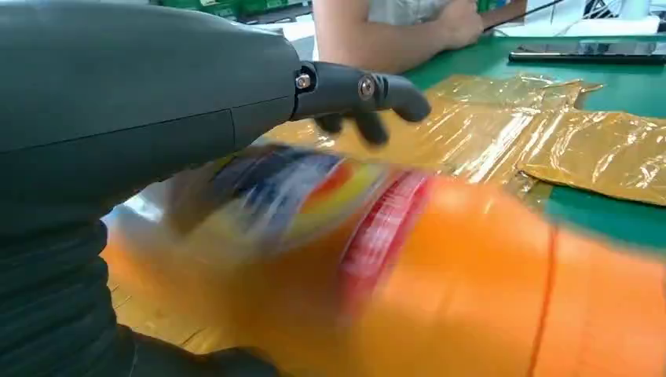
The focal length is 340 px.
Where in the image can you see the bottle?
[439, 290]

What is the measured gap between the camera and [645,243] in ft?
0.510

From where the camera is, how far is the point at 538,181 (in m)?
0.208

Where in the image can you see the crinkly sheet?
[597,148]
